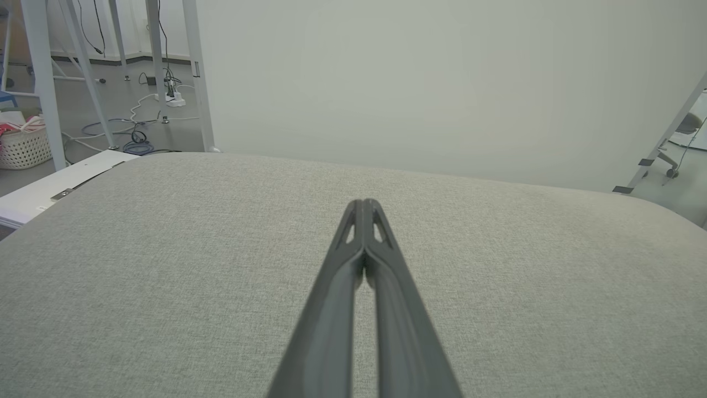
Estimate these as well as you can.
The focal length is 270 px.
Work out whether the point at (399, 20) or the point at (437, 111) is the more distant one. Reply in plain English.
Between the point at (437, 111) and the point at (399, 20), the one that lies farther from the camera is the point at (437, 111).
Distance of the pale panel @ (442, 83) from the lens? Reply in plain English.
The pale panel @ (442, 83) sits 614 mm from the camera.
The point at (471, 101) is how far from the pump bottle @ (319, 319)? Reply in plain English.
This image doesn't seem to have a pump bottle in it.
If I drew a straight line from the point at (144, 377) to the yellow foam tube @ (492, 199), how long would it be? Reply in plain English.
The camera can't see the yellow foam tube from here.
